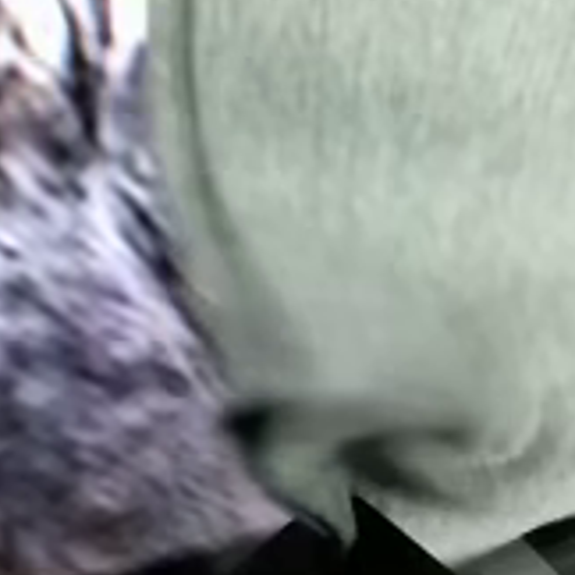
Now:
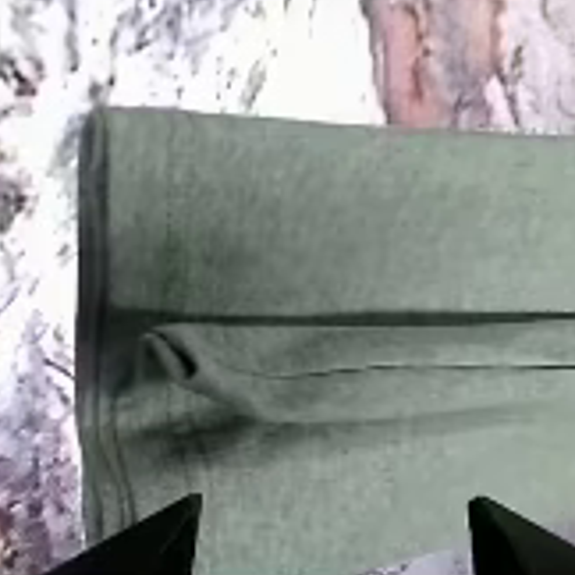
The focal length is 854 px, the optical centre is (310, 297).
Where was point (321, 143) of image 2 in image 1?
out of view
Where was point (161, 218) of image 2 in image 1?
out of view
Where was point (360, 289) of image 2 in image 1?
out of view
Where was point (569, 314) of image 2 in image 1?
out of view
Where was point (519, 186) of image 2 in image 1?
out of view
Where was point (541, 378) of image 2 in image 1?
out of view
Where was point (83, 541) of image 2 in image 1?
out of view
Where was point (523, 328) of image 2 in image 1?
out of view
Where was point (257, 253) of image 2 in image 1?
out of view
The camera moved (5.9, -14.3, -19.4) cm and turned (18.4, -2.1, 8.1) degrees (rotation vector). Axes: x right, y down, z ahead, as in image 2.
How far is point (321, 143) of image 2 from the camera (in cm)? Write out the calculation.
Same point in image 1: out of view, so can't triangulate
Depth ≈ 29.0 cm
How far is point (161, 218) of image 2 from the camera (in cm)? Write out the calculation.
Same point in image 1: out of view, so can't triangulate
Depth ≈ 27.3 cm
